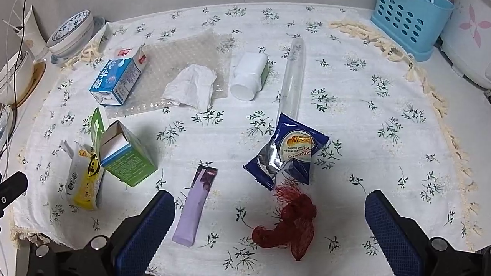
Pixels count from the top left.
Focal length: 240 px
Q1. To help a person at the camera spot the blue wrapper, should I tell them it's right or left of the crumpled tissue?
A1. Right

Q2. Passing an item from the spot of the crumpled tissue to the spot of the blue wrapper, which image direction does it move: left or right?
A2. Right

